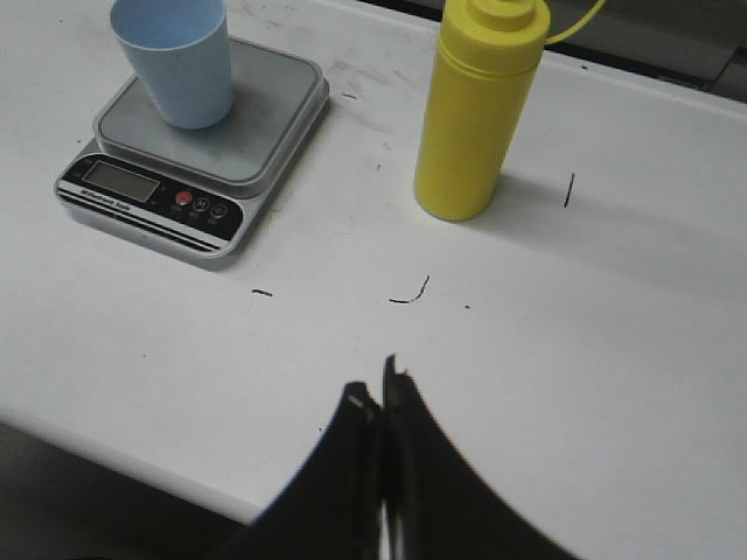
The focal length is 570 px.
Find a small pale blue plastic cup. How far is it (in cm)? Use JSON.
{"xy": [184, 28], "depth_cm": 41.8}
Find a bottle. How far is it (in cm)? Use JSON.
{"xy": [491, 40], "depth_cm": 31.4}
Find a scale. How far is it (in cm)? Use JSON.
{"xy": [184, 193], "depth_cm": 42.9}
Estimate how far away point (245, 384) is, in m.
0.377
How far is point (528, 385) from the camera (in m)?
0.385
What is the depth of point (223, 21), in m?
0.377
